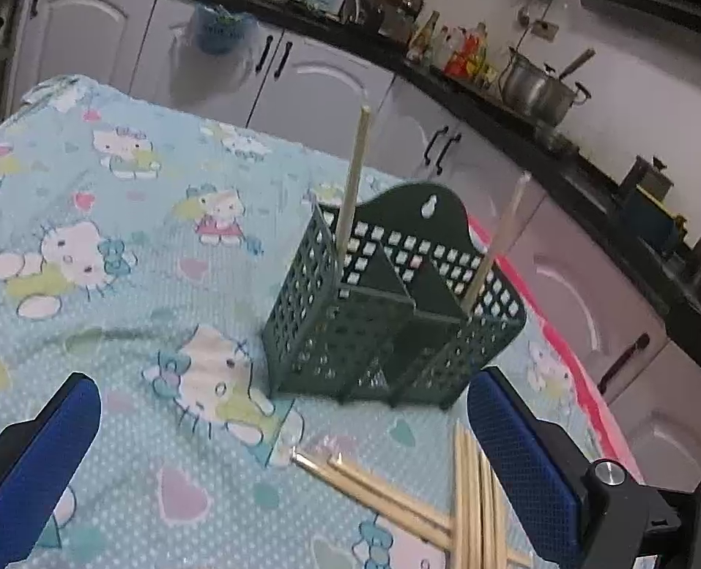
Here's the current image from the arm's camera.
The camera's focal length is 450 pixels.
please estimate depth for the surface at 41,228 31.5 centimeters
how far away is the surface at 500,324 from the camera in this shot 33.5 centimeters
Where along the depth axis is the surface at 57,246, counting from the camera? 31.3 centimeters
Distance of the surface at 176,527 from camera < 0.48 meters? Yes
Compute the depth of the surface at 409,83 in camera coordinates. 133.6 centimeters
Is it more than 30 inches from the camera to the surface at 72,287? No
